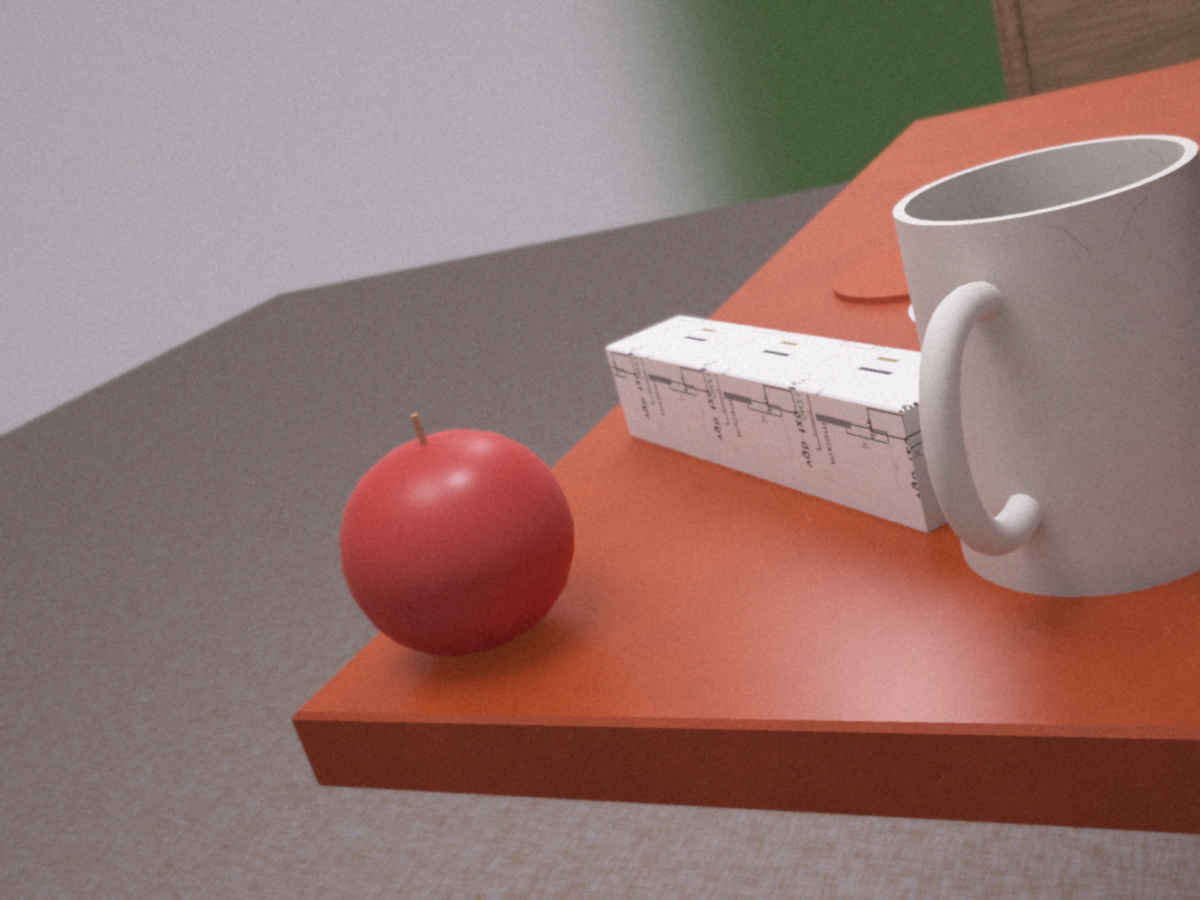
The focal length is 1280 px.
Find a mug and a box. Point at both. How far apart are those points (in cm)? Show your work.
Mug: at (1063, 362), depth ≈ 32.4 cm
Box: at (784, 411), depth ≈ 45.3 cm
Gap across the image ≈ 5.3 cm
Depth gap = 45.3 - 32.4 = 12.9 cm
Straight-line distance = sqrt(gap across the image^2 + depth gap^2) = sqrt(5.3^2 + 12.9^2) = 13.9 cm
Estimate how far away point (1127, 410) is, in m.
0.33
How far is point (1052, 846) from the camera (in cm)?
134.6
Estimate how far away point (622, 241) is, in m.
5.24
